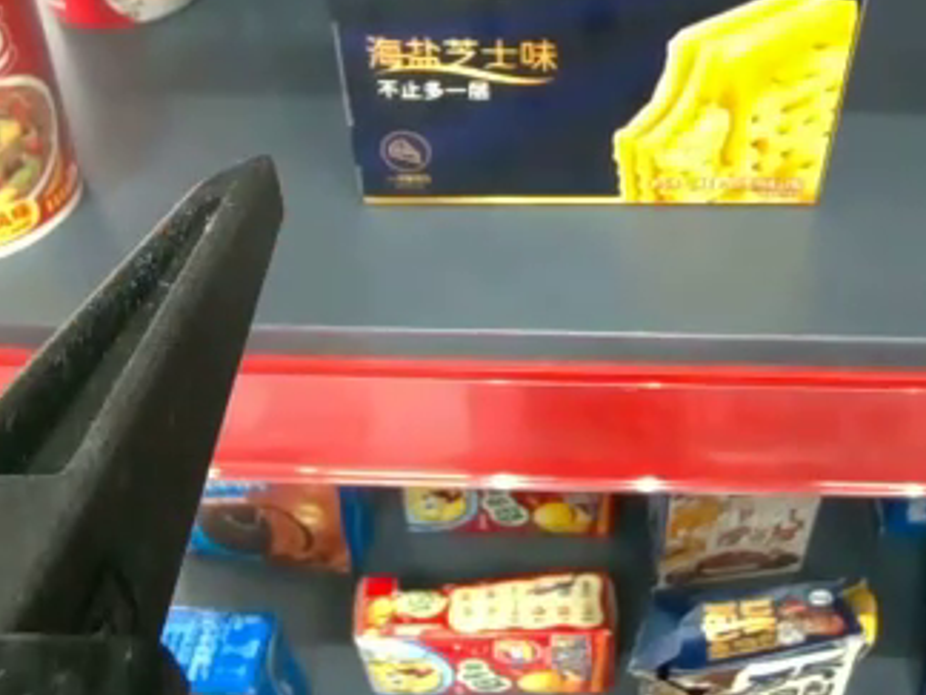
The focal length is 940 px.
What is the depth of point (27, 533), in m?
0.070
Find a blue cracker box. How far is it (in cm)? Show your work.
Pixel: (598, 24)
Edge pixels: (334, 36), (851, 41)
Apparent size = √((851 − 334)² + (41 − 36)²) = 517 px
Physical size ≈ 15.6 cm
Distance from the camera = focal length × physical size / apparent size = 940 × 15.6 / 517 = 28.4 cm
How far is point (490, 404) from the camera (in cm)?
27.6
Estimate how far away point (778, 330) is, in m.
0.273
